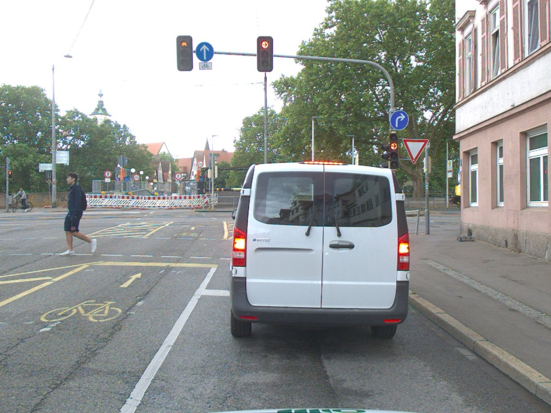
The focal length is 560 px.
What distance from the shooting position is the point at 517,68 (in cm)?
1386

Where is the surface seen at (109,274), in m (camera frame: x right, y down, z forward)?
(-3.13, 1.21, 10.56)

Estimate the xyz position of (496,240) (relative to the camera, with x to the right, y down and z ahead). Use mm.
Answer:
(6326, 922, 15761)

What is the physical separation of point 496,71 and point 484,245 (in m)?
4.80

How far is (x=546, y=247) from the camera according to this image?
12.4m

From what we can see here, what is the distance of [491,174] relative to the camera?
16.2m

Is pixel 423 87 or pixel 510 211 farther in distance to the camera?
pixel 423 87

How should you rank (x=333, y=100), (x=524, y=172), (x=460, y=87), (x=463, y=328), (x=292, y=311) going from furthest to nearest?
(x=333, y=100) > (x=460, y=87) > (x=524, y=172) > (x=463, y=328) > (x=292, y=311)

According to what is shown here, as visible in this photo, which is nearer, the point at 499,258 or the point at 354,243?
the point at 354,243

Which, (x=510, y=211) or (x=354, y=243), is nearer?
(x=354, y=243)

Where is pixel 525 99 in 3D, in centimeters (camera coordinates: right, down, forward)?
(618, -251, 1355)

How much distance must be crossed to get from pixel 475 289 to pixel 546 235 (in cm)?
445

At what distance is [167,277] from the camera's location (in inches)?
404

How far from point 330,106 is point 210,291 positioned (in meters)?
35.2

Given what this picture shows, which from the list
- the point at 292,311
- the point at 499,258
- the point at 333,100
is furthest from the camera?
the point at 333,100

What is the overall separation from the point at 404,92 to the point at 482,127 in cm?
2782

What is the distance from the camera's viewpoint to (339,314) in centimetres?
536

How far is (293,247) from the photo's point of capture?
5.43 metres

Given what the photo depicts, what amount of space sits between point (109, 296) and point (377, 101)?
130 feet

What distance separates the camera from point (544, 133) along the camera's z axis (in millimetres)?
13015

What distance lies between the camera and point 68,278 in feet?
33.2

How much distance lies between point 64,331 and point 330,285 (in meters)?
3.24

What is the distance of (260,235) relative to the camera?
5430mm
